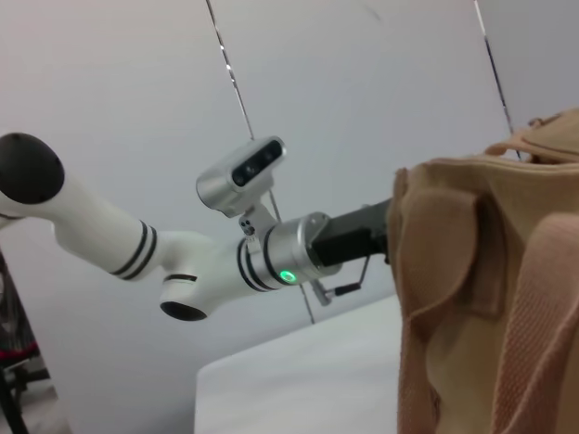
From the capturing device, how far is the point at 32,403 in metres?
3.74

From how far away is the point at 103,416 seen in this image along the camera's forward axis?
0.84 metres

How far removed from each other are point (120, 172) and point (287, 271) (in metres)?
0.40

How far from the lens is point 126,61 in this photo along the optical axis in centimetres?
81.4

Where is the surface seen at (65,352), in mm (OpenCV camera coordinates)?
(-325, 198, 827)

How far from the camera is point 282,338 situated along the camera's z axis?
83.4 cm

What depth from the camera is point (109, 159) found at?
0.82 m

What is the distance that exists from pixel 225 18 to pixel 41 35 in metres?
0.26

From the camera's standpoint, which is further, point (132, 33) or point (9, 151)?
point (132, 33)

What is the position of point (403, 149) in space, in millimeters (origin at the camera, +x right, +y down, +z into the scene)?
(178, -106, 880)

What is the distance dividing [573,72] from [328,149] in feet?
1.21

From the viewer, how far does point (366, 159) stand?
87.2 centimetres

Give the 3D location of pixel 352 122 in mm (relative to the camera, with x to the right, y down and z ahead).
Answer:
(97, -145, 867)

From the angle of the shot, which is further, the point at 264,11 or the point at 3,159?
the point at 264,11

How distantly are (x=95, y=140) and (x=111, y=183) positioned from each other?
64mm

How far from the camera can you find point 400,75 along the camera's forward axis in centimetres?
87.6

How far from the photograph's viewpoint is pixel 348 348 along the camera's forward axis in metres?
0.70

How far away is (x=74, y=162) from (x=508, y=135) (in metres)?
0.67

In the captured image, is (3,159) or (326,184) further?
(326,184)

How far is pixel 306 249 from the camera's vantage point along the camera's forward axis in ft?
1.66

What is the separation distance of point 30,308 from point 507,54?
0.81m
